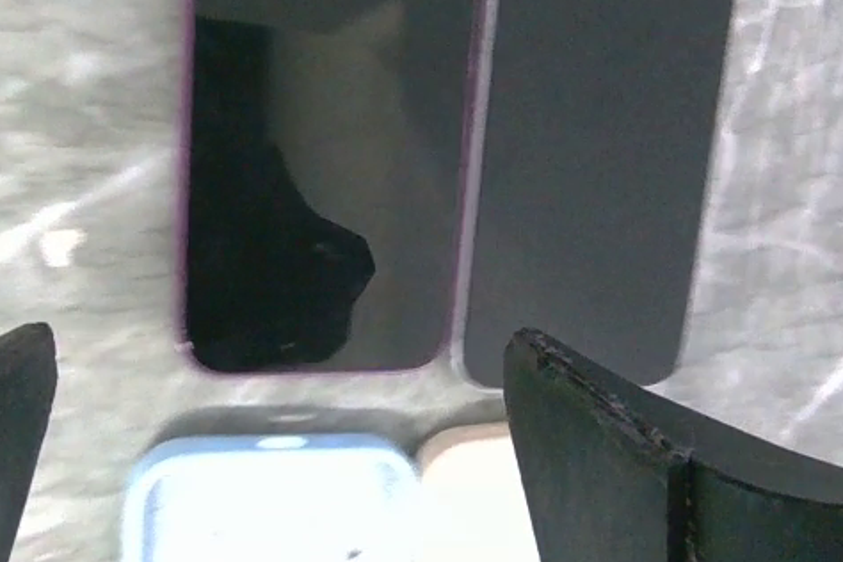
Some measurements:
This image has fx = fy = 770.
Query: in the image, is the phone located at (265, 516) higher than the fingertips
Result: no
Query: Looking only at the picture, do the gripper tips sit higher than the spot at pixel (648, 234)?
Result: no
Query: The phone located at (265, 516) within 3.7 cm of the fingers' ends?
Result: no
